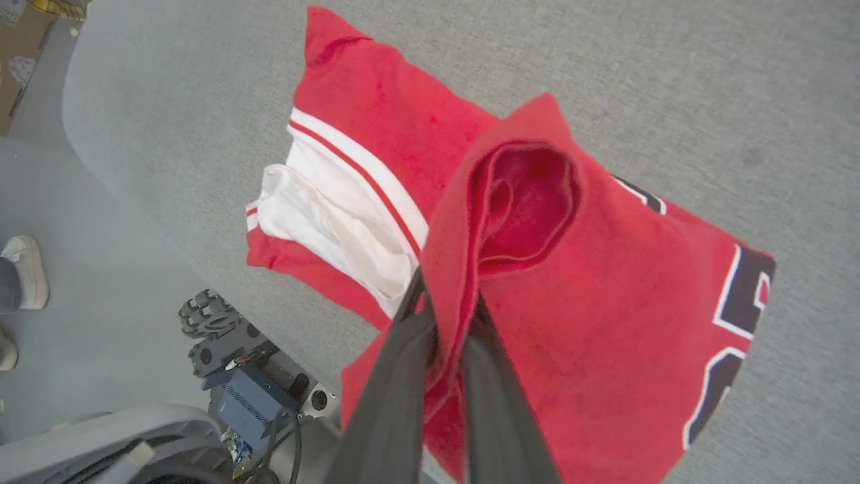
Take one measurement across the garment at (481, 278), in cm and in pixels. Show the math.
Physical size ≈ 25.9 cm
Endpoints: (261, 195), (734, 374)
Apparent size = √((734 - 261)² + (374 - 195)²) = 506 px
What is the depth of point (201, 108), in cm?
25.3
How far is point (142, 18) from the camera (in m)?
0.289
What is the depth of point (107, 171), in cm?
30.2
